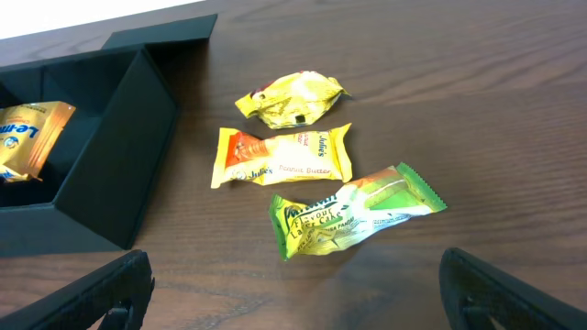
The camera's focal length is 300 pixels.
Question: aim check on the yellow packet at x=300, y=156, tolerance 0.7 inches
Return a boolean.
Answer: False

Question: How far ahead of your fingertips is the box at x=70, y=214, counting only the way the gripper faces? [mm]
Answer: 90 millimetres.

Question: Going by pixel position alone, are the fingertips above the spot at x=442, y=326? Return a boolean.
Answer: True.

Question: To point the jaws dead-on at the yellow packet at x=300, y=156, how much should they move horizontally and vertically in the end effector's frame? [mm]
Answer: Right 7 millimetres and down 28 millimetres.

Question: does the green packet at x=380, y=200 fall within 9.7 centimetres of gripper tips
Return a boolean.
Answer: False

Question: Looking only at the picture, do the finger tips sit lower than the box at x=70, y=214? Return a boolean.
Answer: True.

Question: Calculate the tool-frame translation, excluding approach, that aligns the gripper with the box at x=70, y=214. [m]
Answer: Left 0.146 metres and down 0.040 metres.

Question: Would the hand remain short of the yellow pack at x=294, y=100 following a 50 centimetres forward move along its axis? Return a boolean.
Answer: False

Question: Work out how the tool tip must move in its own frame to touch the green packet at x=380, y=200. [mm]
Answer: Right 62 millimetres, down 39 millimetres and forward 108 millimetres.

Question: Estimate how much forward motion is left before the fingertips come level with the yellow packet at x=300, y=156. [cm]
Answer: 16.0 centimetres.

